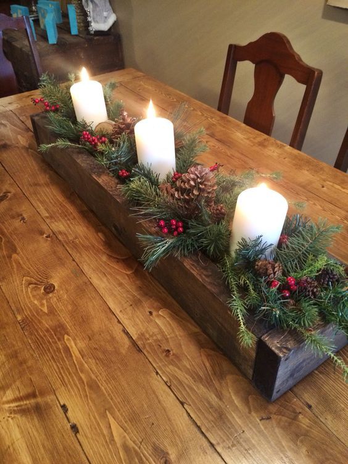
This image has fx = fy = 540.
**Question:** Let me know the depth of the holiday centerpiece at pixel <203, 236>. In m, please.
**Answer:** It's roughly 0.867 m from the lens.

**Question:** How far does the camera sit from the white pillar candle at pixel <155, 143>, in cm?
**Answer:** 96.2 cm or so.

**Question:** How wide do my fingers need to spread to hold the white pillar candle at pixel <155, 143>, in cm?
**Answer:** Close to 6.8 cm.

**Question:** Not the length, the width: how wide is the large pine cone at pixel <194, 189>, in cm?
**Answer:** That'd be about 7.9 cm.

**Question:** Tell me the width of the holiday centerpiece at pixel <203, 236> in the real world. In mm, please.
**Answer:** Just about 251 mm.

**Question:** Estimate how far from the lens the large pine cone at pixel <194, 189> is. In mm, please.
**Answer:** Around 870 mm.

